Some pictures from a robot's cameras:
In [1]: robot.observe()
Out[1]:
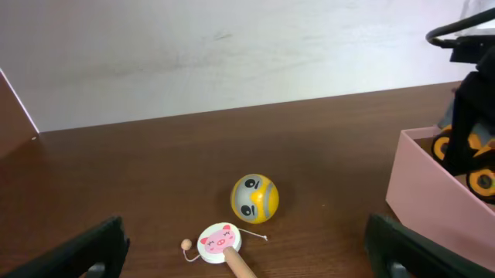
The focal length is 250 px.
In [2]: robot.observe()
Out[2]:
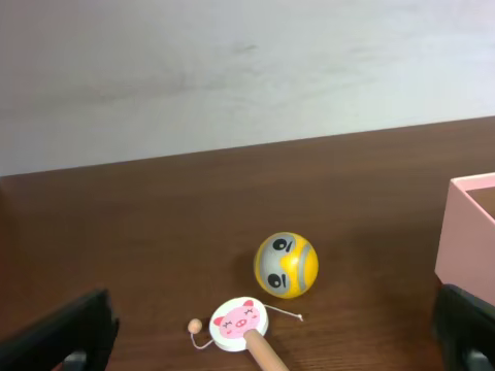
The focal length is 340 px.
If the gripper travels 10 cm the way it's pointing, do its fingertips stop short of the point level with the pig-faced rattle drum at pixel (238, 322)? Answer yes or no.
Yes.
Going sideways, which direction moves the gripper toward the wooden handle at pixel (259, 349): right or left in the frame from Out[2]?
Left.
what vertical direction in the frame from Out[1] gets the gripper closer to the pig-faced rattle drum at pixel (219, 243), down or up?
Down.
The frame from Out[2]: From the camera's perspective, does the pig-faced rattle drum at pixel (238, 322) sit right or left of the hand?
Left.
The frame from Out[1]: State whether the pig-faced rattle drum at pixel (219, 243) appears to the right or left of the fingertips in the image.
Left.
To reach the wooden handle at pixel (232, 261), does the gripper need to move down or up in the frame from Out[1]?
Down.
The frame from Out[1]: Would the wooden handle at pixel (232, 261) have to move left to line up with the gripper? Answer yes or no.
No.
